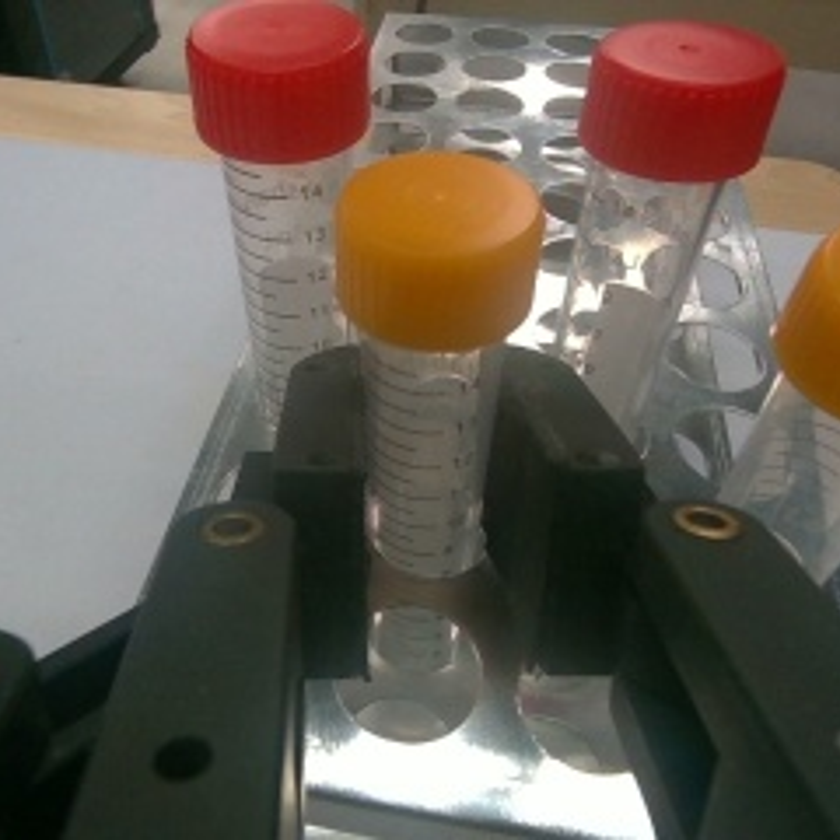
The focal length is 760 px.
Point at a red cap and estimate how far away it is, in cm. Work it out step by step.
Pixel: (274, 50)
Edges: (190, 82), (365, 82)
Apparent size = 365 - 190 = 175 px
Real size: about 2.0 cm
Distance = focal length * real size / apparent size = 760 * 2.0 / 175 = 8.7 cm
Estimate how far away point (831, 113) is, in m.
1.952
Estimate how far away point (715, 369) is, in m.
0.139
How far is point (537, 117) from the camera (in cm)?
20.5
